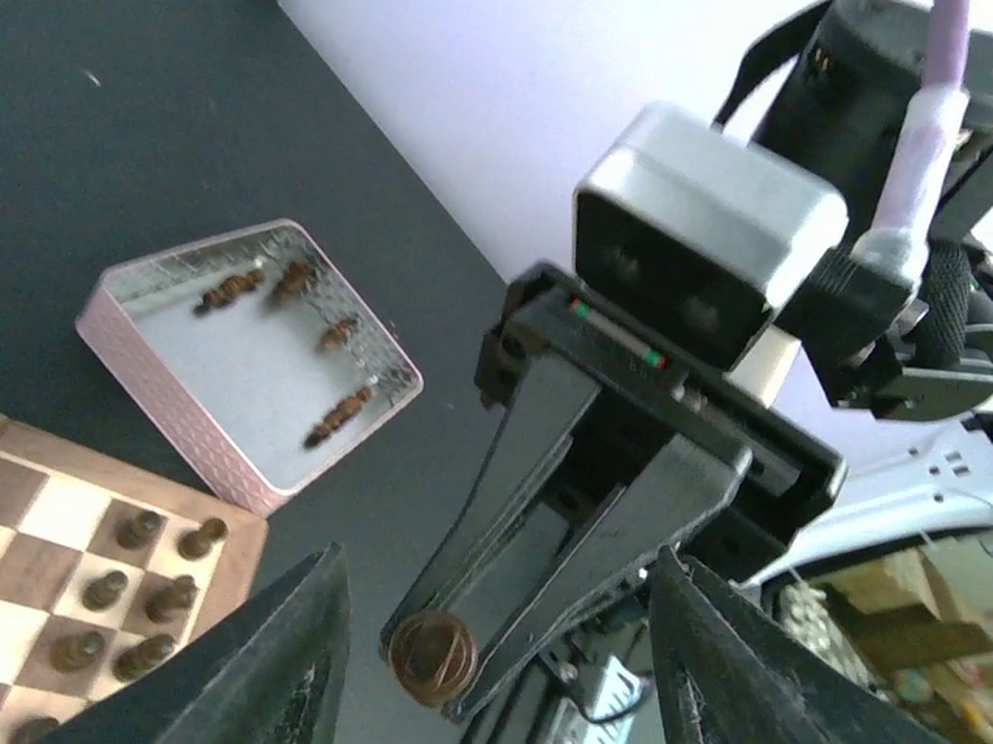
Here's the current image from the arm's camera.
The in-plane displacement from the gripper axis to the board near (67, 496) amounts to 22cm left and 12cm down.
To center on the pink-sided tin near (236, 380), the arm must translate left.
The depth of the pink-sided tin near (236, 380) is 43cm.
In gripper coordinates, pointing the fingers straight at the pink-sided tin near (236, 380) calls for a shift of 19cm left and 12cm down.
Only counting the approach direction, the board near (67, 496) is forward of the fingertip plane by 17cm.
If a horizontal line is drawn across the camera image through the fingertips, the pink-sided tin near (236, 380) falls above it.
